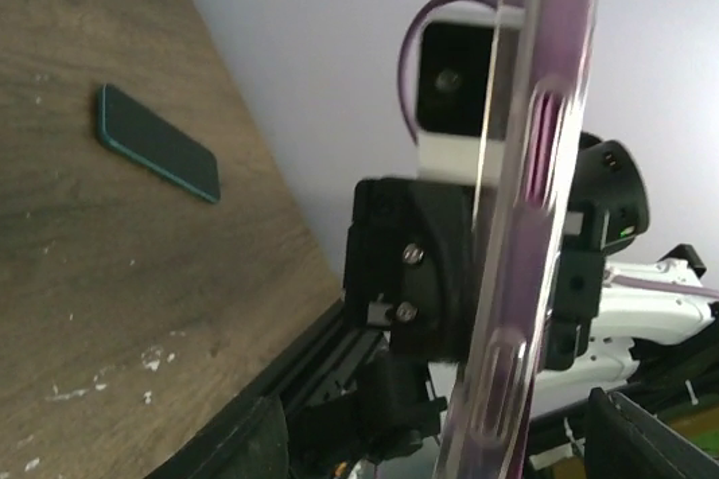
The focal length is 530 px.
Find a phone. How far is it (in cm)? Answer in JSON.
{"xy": [132, 131], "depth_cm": 48.5}
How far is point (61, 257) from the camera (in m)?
0.368
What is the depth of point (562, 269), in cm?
20.8
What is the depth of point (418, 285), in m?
0.189
